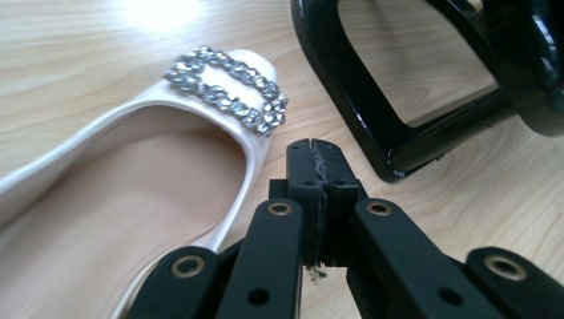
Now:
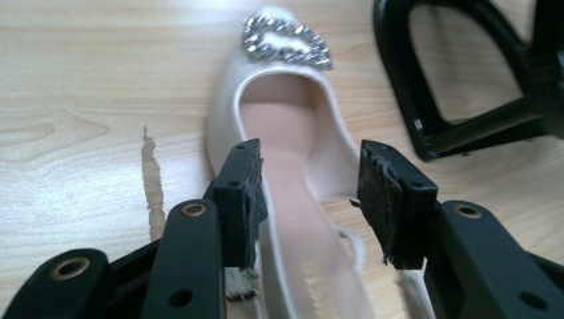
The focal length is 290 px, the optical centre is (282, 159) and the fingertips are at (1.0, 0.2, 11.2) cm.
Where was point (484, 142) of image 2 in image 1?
[458, 138]
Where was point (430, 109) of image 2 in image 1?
[383, 117]
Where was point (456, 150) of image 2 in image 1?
[427, 161]
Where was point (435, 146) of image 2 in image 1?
[399, 164]
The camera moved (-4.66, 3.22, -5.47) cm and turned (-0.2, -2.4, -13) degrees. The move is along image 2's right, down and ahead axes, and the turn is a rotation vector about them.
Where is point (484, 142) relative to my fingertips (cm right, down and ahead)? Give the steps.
Match in image 1: (458, 138)
Lens distortion: small
Without the rotation = (458, 138) rotated by (0.2, 2.4, 13) degrees = (475, 179)
Disparity in y = 179 - 142 = 37 px
Pixels from centre = 179 - 159 = 20 px
Depth = (focal length × move down - pixels from centre × move ahead) / disparity = (290 × 3.22 - 20 × (-5.47)) / 37 = (933.8 - (-109.4)) / 37 = 1043.2 / 37 = 28.2 cm
Right of the camera ≈ 20.0 cm
Down from the camera ≈ -1.6 cm
Offset = (right, down, depth) - fingertips = (20.0, -1.6, 28.2) - (1.0, 0.2, 11.2) = (19.0, -1.8, 17.0) cm
Would closing now pinch that exact spot? no
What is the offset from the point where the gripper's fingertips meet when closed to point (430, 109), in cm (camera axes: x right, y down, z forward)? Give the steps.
Match in image 1: (383, 117)
Lens distortion: small
Without the rotation = (383, 117) rotated by (0.2, 2.4, 13) degrees = (404, 141)
Disparity in y = 141 - 109 = 32 px
Pixels from centre = 141 - 159 = -18 px
Depth = (focal length × move down - pixels from centre × move ahead) / disparity = (290 × 3.22 - (-18) × (-5.47)) / 32 = (933.8 - 98.46) / 32 = 835.34 / 32 = 26.1 cm
Right of the camera = (x - centre x) × depth / focal length = (430 - 282) × 26.1 / 290 = 13.3 cm
Down from the camera = (y - centre y) × depth / focal length = (109 - 159) × 26.1 / 290 = -4.5 cm
Offset = (right, down, depth) - fingertips = (13.3, -4.5, 26.1) - (1.0, 0.2, 11.2) = (12.3, -4.7, 14.9) cm
Would closing now pinch that exact spot? no
